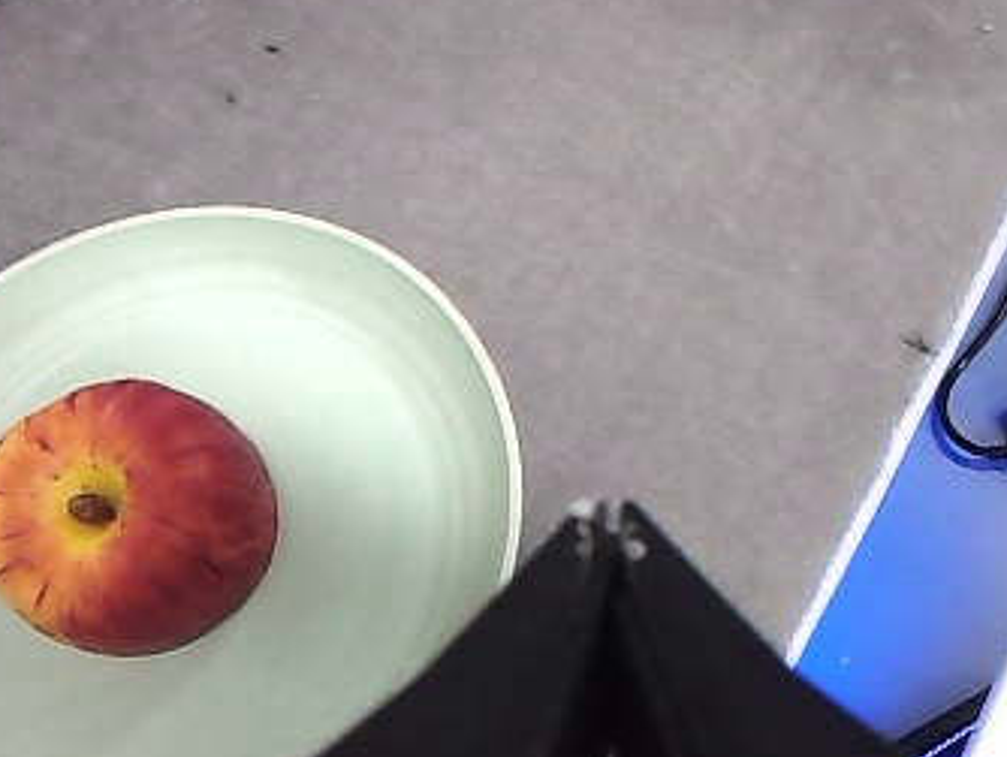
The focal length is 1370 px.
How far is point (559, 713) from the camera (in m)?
0.095
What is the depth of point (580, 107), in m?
0.470
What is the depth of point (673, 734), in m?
0.088
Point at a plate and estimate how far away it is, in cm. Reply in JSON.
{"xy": [278, 318], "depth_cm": 42.3}
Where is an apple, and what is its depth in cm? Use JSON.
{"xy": [125, 505], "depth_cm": 34.6}
